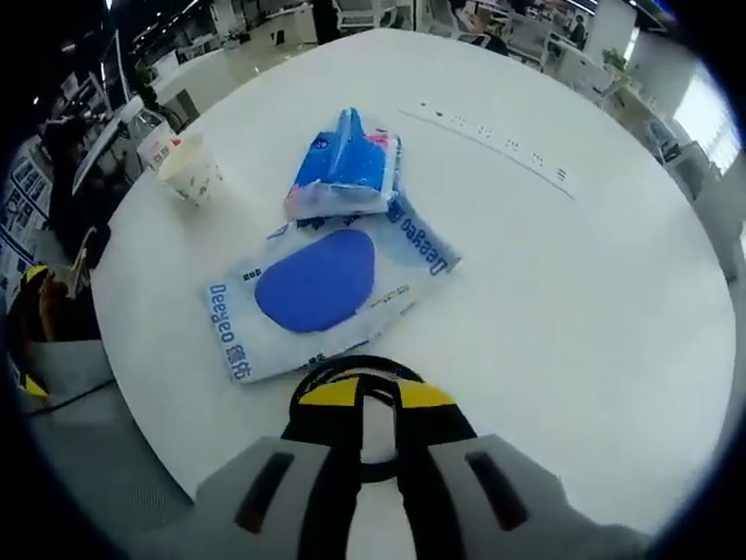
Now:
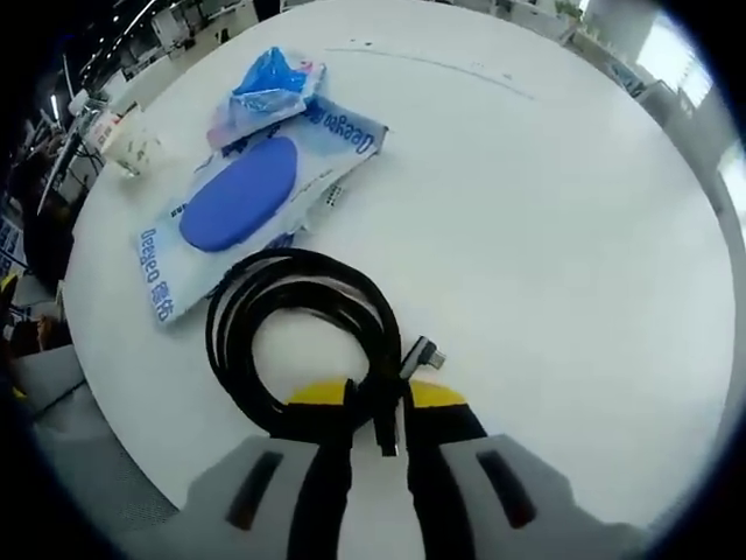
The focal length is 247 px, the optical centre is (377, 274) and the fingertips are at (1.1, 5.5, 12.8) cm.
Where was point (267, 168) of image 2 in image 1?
[347, 266]
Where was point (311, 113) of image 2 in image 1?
[391, 212]
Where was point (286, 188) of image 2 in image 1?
[364, 292]
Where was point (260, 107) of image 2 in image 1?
[343, 197]
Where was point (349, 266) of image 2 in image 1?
[411, 370]
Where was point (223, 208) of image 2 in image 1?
[303, 294]
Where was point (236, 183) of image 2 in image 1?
[315, 271]
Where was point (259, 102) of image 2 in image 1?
[343, 191]
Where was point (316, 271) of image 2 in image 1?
[387, 371]
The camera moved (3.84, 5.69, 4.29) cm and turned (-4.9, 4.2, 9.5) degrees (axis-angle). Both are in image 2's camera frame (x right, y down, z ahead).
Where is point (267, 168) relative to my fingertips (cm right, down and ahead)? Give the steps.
In image 1: (347, 266)
Lens distortion: too large to triangulate
Estimated depth ≈ 15.0 cm
Right of the camera ≈ -7.7 cm
Down from the camera ≈ -7.5 cm
Offset = (right, down, depth) − fingertips = (-7.7, -7.5, 15.0) − (1.1, 5.5, 12.8) = (-8.8, -13.0, 2.2) cm
Between the fingers? no
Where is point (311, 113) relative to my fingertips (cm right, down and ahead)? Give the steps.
In image 1: (391, 212)
Lens distortion: too large to triangulate
Estimated depth ≈ 16.9 cm
Right of the camera ≈ -5.5 cm
Down from the camera ≈ -13.5 cm
Offset = (right, down, depth) − fingertips = (-5.5, -13.5, 16.9) − (1.1, 5.5, 12.8) = (-6.6, -19.0, 4.1) cm
Between the fingers? no
